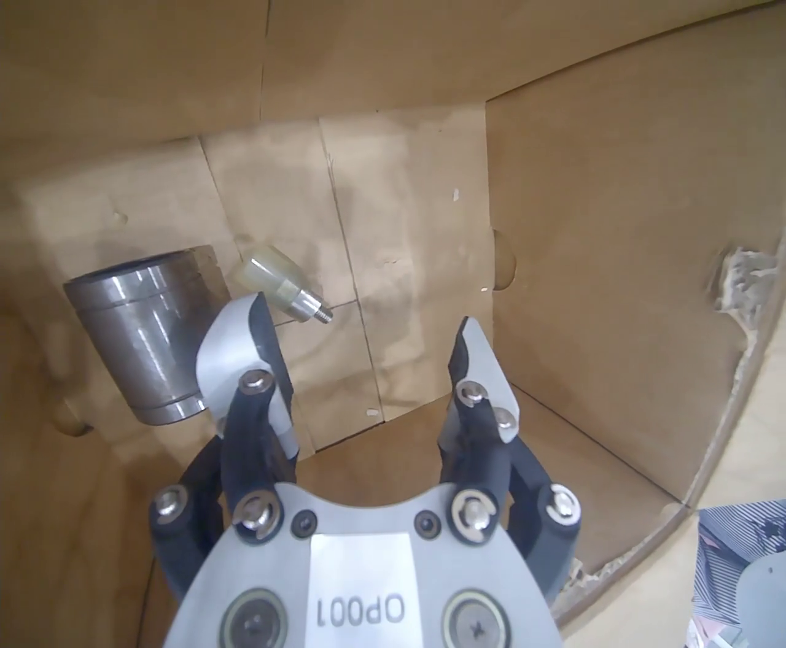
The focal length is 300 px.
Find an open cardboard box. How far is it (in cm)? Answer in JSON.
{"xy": [614, 246], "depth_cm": 14.3}
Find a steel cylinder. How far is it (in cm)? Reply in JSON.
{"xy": [139, 345], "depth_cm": 11.6}
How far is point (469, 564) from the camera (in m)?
0.055
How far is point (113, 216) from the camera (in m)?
0.138
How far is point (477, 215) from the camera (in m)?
0.213
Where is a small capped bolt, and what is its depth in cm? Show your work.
Pixel: (279, 285)
Edge pixels: (243, 257), (332, 314)
Span in the image = √((332 − 243)² + (314 − 257)²) = 106 px
Physical span ≈ 6.2 cm
Distance = focal length × physical span ÷ span in the image = 300 × 6.2 ÷ 106 = 17.5 cm
